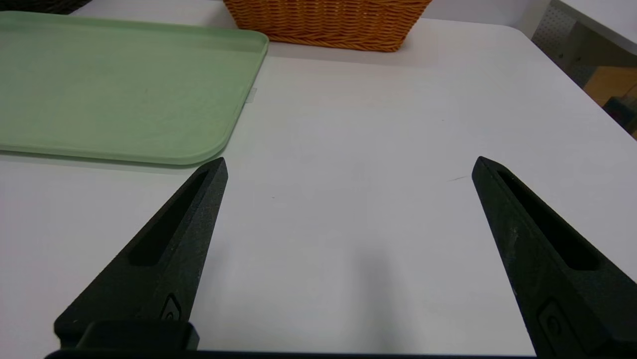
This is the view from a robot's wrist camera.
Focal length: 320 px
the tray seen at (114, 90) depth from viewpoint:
33cm
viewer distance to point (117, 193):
24cm
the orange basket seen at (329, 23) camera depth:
41cm
